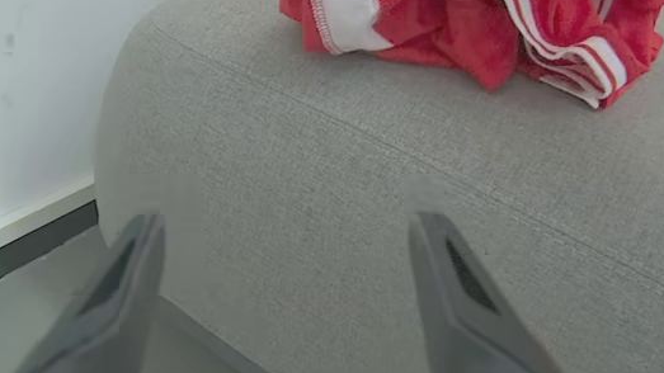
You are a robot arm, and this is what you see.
point-to-point distance the spot at (x=206, y=198)–the seat located at (x=549, y=235) (millimetres): 227
proximity winner the spot at (x=279, y=212) vs the seat located at (x=549, y=235): seat located at (x=549, y=235)
straight-line distance the spot at (x=279, y=212) to the spot at (x=365, y=4) (millimetres): 141
the spot at (x=648, y=93) or the spot at (x=533, y=302) in front: spot at (x=533, y=302)
the spot at (x=206, y=198) or the spot at (x=365, y=4) farther away: spot at (x=206, y=198)
the spot at (x=648, y=93)–the spot at (x=401, y=46) distance (millimetres): 174
depth of the spot at (x=485, y=66) (millimetres): 398
sensor-to-spot at (x=401, y=46) distance (millimetres): 414
